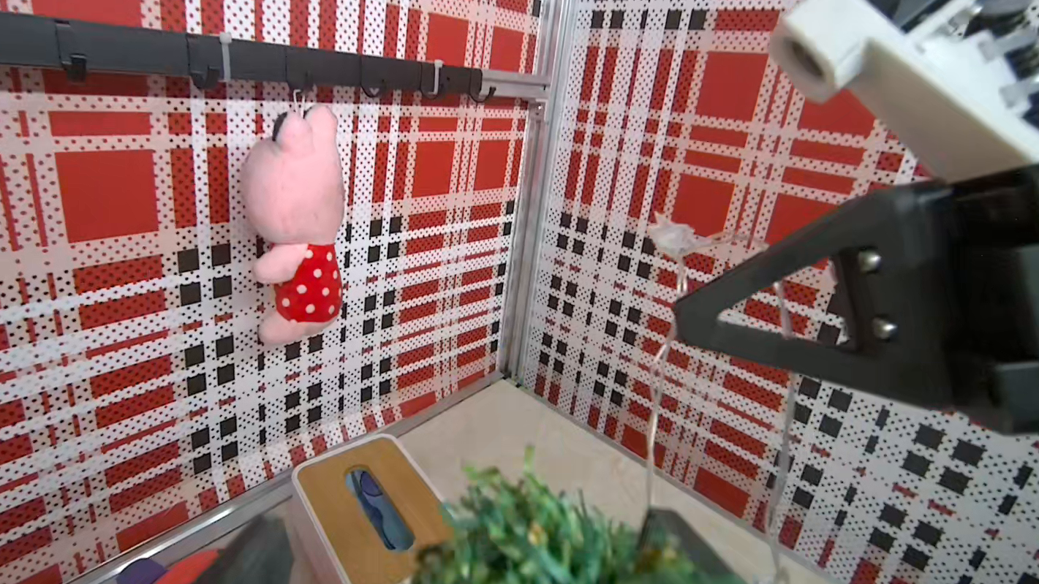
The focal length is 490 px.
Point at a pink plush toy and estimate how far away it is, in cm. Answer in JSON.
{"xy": [290, 177], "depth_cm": 41.7}
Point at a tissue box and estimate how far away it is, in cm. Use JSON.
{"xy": [359, 558], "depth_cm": 44.7}
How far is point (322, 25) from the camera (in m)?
0.491
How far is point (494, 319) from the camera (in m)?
0.862
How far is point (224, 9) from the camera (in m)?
0.425
